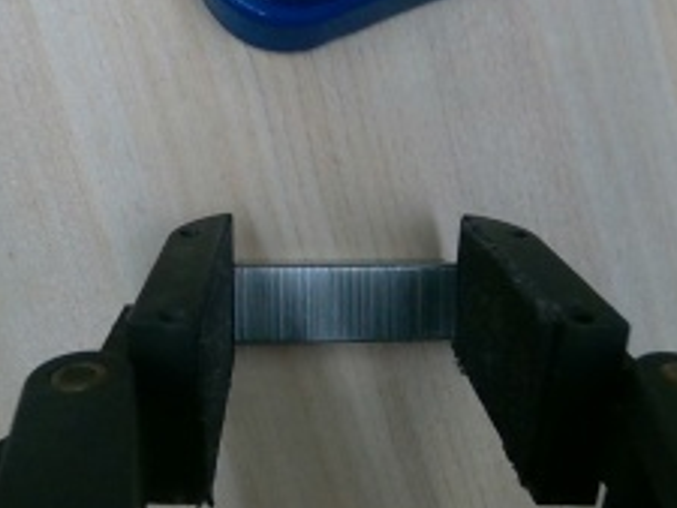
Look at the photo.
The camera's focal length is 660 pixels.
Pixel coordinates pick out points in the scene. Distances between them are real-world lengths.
The point at column 82, row 142 lies at a distance from the point at column 633, row 31 of about 0.097 m.
The camera depth at the point at column 362, row 172 is 0.111 m.
The vector from the point at column 546, row 172 to the point at column 362, row 172 has a length of 0.032 m.
The distance between the lens and the point at column 82, row 142 is 0.105 m.
The point at column 230, row 398 appears at a camera distance of 0.111 m.
